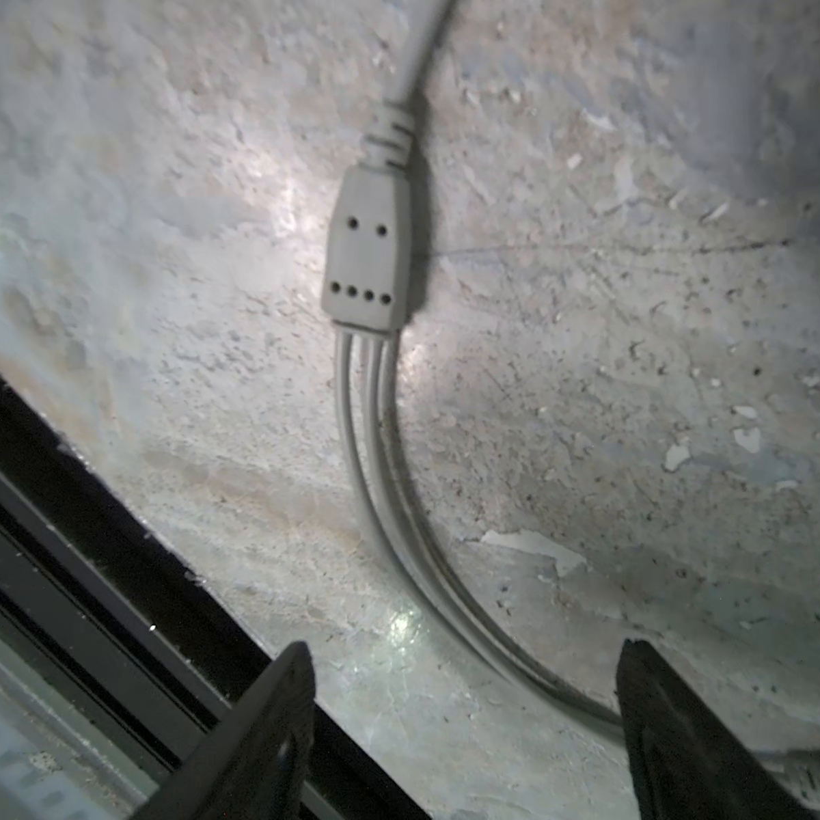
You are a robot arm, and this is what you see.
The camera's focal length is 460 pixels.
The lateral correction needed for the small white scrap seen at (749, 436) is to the right.
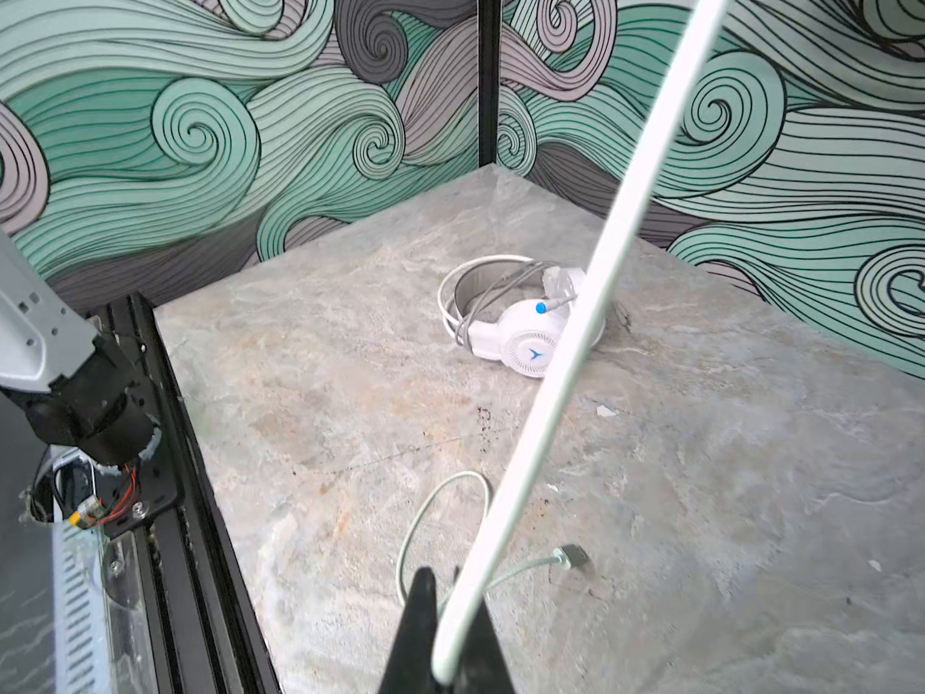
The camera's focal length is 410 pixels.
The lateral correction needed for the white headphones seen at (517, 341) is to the right.
